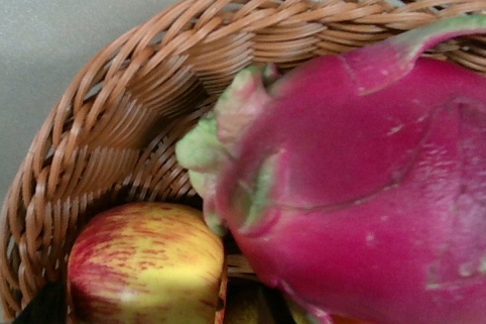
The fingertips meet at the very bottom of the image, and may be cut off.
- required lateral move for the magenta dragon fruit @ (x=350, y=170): right
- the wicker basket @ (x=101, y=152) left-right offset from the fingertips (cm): left 2.3
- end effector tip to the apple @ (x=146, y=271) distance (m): 0.047
